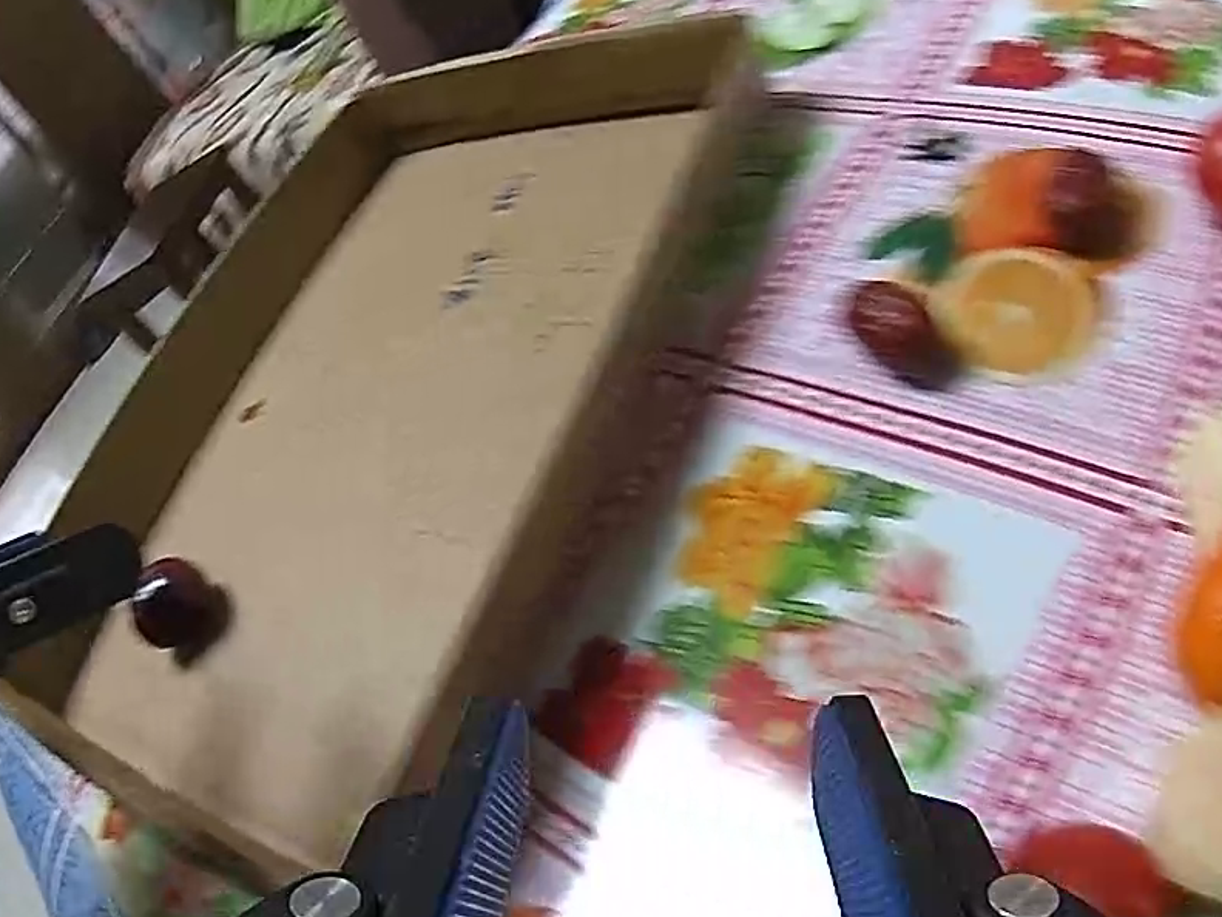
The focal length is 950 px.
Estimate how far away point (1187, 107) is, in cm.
24.1
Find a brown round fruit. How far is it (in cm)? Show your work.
Pixel: (886, 314)
Edge pixels: (859, 285), (946, 381)
Size in the image = √((946 - 859)² + (381 - 285)²) = 130 px
Real size ≈ 3.2 cm
Depth = focal length · real size / size in the image = 950 · 3.2 / 130 = 23.4 cm
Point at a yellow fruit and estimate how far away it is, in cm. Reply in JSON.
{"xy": [1016, 307], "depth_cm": 22.9}
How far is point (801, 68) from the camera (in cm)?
33.3
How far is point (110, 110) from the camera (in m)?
2.599
